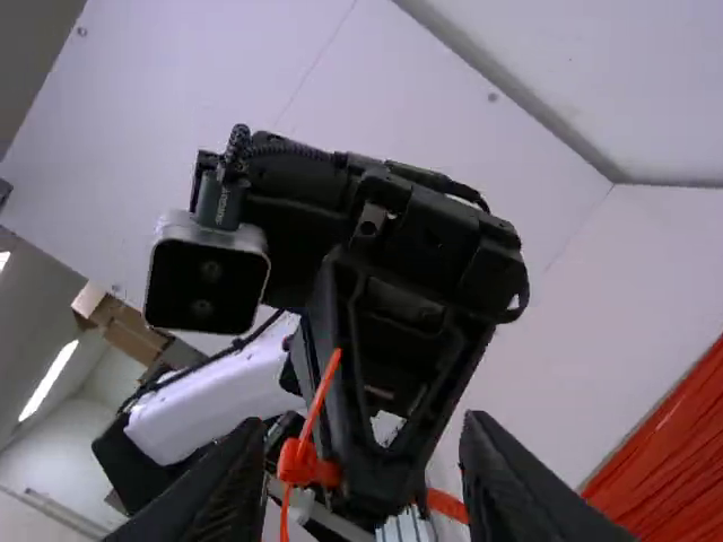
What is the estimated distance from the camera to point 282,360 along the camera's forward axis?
301mm

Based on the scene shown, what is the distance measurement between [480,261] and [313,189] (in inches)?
3.25

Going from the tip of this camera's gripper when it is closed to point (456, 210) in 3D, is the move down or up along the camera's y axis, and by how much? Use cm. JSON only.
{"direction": "up", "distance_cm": 5.8}

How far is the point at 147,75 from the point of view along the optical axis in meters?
0.804

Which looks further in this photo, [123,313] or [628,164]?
[123,313]

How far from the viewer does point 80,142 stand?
0.823 m

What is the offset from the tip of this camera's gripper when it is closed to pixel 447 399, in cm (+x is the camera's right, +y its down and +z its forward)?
(2.5, 0.2, 3.8)

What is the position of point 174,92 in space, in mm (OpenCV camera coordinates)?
(-347, -340, 811)

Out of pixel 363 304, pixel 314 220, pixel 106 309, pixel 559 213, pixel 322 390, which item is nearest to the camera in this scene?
pixel 322 390

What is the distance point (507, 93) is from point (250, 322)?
0.814 meters

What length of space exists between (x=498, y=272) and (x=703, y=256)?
594 mm

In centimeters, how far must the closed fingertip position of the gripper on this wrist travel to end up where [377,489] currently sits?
1.9

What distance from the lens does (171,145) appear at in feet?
2.722

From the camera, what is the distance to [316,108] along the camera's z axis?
82.6 centimetres

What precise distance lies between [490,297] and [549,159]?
81.0cm

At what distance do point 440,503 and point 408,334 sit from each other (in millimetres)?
54

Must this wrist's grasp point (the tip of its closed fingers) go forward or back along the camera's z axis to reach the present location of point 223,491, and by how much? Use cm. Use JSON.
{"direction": "back", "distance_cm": 2.8}

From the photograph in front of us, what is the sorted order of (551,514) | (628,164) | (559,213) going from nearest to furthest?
1. (551,514)
2. (628,164)
3. (559,213)

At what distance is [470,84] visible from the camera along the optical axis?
2.713ft

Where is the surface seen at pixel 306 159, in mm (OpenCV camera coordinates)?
(-26, -54, 207)

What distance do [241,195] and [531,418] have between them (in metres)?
0.652

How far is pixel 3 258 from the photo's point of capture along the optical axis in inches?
109.69

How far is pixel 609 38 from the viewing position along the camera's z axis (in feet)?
1.813

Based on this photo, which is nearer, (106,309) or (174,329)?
(174,329)

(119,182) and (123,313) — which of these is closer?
(119,182)

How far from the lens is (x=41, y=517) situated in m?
3.358

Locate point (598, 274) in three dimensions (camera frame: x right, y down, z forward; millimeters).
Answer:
(402, -2, 753)
